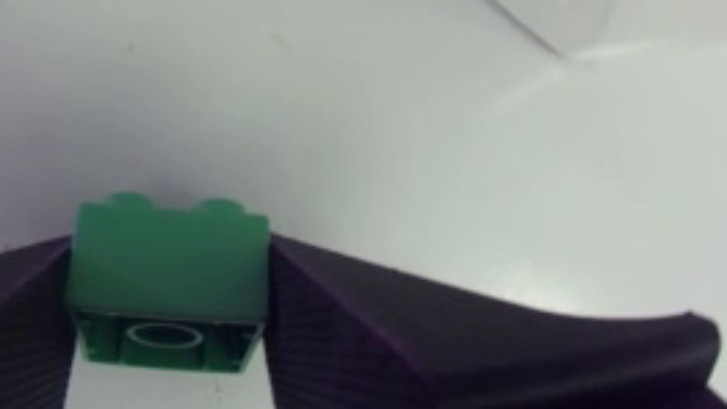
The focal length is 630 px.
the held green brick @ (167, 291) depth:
3.7in
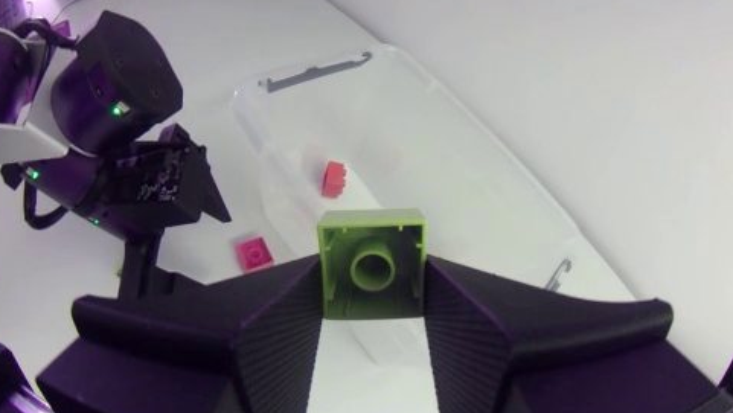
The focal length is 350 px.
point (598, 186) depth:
18.9in
